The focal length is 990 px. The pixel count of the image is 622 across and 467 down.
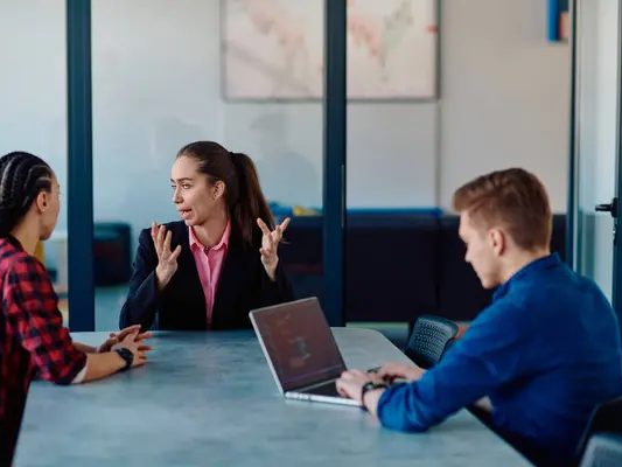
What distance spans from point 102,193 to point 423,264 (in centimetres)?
231

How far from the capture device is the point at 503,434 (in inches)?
78.5

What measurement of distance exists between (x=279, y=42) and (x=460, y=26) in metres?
1.98

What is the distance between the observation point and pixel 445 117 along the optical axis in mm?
6105

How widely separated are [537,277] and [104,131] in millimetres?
2364

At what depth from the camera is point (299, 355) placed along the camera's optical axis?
2199mm

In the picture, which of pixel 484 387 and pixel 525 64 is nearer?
pixel 484 387

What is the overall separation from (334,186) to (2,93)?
1.37m

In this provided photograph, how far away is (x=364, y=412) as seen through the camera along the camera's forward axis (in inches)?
78.5

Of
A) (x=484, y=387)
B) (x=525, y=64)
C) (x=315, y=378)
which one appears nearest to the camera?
(x=484, y=387)

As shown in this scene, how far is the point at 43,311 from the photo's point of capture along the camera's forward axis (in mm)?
2231

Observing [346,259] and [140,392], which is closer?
[140,392]

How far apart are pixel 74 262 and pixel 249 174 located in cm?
97

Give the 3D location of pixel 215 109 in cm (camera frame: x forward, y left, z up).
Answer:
(403, 39, 51)

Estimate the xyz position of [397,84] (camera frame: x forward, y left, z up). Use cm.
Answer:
(567, -49, 85)

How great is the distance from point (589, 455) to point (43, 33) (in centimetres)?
296

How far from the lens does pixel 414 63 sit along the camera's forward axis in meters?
5.79

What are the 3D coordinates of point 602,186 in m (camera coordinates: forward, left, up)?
(4.23, -1.25, 0.20)

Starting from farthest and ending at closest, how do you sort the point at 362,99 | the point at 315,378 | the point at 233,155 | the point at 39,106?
the point at 362,99 > the point at 39,106 > the point at 233,155 > the point at 315,378

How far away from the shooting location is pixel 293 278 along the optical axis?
13.5 ft

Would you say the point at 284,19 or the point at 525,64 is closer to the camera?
the point at 284,19

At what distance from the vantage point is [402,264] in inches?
221

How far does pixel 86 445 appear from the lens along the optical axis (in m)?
1.77
